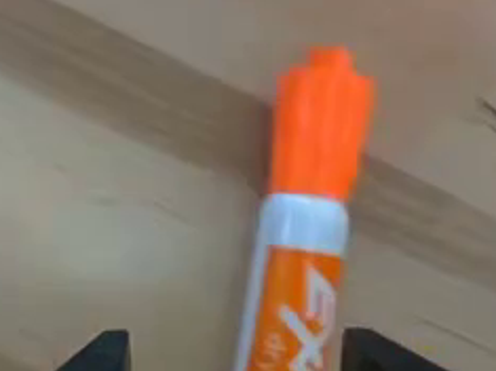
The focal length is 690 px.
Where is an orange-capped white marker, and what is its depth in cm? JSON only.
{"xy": [326, 98], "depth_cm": 12.8}
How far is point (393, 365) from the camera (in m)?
0.091
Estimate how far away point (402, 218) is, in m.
0.141
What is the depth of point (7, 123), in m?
0.149
